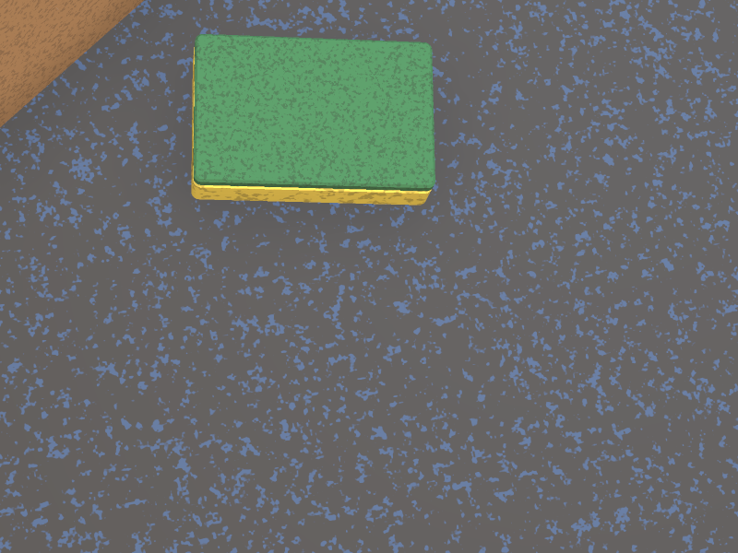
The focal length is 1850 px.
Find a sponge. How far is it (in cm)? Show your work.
Pixel: (312, 120)
Endpoints: (192, 116), (433, 122)
Apparent span = √((433 − 192)² + (122 − 116)²) = 241 px
True span ≈ 9.8 cm
Depth = focal length × true span / apparent span = 1850 × 9.8 / 241 = 75.2 cm
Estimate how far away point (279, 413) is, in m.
0.745
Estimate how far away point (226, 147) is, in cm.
74.4
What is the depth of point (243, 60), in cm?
75.5
